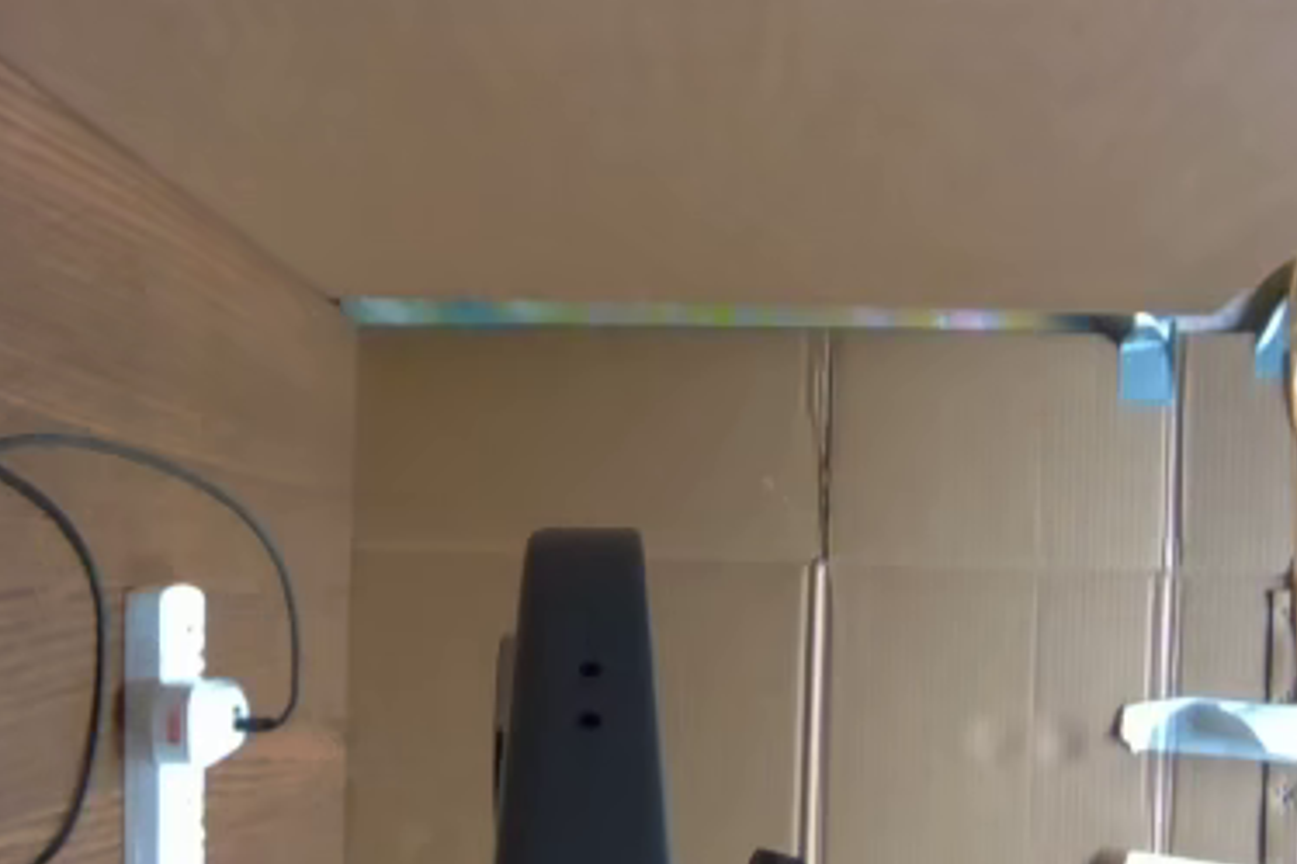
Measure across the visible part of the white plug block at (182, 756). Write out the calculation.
Physical span ≈ 5.9 cm
Endpoints: (125, 755), (223, 758)
Span in pixels = √((223 - 125)² + (758 - 755)²) = 98 px
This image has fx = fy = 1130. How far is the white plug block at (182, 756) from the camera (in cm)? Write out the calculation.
Depth = focal length · physical span / span in pixels = 1130 · 5.9 / 98 = 68.0 cm
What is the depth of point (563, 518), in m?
1.050
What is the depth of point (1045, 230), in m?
0.754
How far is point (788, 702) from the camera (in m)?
1.020
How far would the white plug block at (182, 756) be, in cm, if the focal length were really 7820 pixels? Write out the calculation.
Depth = focal length · physical span / span in pixels = 7820 · 5.9 / 98 = 470.8 cm
